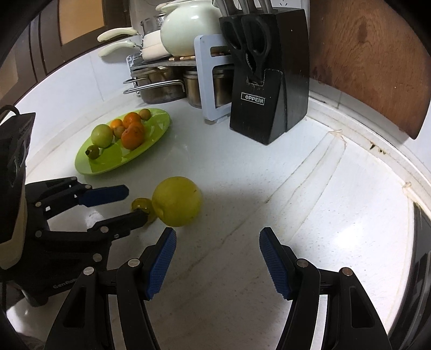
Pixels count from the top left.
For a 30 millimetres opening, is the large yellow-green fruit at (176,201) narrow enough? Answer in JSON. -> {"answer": false}
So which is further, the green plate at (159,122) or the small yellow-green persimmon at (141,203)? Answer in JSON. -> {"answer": "green plate"}
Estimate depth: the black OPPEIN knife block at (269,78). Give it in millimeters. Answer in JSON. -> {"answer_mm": 182}
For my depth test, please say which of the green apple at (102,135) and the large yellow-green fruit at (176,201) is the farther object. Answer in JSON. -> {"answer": "green apple"}
